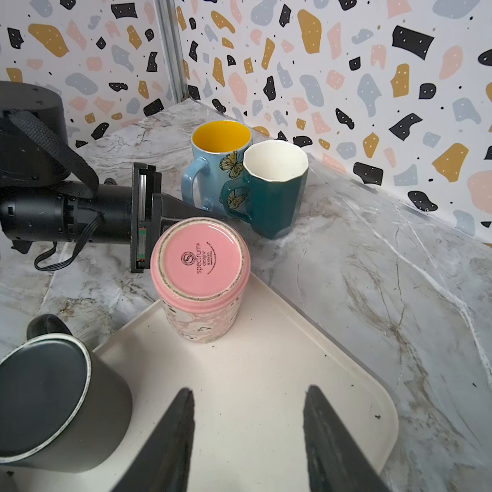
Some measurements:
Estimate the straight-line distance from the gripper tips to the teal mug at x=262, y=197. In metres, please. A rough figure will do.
about 0.28 m
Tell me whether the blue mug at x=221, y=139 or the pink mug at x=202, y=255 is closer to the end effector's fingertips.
the pink mug
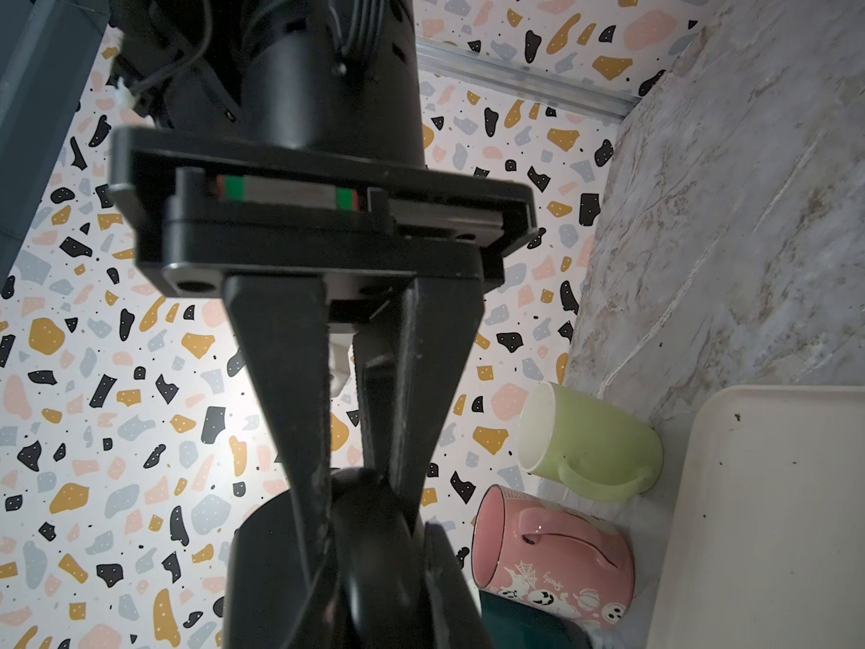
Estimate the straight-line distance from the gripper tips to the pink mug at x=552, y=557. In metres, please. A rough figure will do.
about 0.27 m
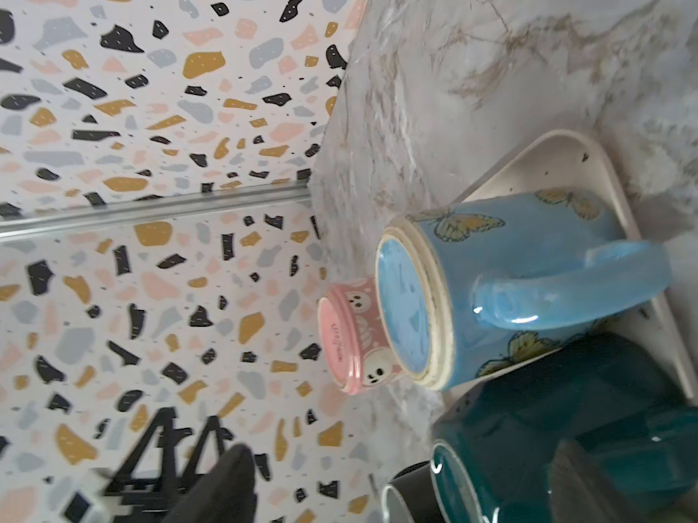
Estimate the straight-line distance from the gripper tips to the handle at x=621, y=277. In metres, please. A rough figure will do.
about 0.12 m
